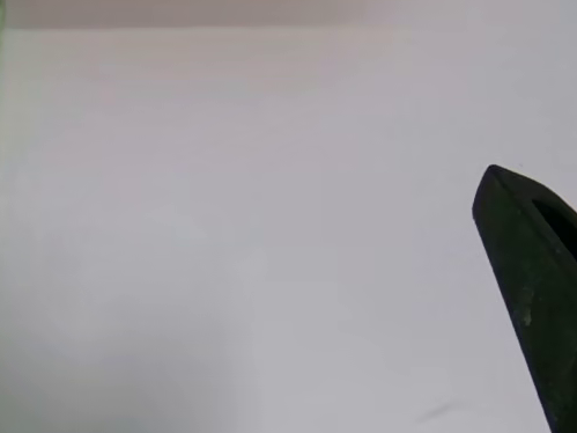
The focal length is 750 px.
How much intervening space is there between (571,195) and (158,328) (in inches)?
7.93

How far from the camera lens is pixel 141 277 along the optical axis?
0.327m

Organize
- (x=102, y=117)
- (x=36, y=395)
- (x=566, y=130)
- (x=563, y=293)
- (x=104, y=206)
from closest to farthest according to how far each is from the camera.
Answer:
(x=563, y=293) < (x=36, y=395) < (x=104, y=206) < (x=102, y=117) < (x=566, y=130)

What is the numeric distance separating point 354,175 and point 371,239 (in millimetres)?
34

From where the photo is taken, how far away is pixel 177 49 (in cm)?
39.3

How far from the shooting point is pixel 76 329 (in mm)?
310

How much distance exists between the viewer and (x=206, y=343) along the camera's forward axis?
31.6 centimetres

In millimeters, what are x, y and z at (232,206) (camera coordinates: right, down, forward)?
(-27, -4, 351)

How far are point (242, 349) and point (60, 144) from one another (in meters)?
0.133

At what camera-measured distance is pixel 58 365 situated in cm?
30.1

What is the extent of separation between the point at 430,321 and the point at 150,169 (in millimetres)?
142

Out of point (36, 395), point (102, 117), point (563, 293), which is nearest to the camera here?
point (563, 293)

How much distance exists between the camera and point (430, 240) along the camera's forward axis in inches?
14.09

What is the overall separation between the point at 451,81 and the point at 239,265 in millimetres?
153

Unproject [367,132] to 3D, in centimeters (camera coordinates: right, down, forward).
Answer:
(3.6, -4.1, 38.3)

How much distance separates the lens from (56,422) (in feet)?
0.951

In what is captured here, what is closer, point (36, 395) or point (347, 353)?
point (36, 395)

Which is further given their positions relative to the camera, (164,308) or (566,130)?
(566,130)

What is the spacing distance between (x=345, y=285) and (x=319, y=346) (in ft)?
0.103

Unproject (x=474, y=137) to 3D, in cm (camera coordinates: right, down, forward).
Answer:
(8.7, -3.8, 39.1)

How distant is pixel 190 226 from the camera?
34.3 cm

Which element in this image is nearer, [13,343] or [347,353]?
[13,343]

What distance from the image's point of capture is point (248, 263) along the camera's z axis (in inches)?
13.31
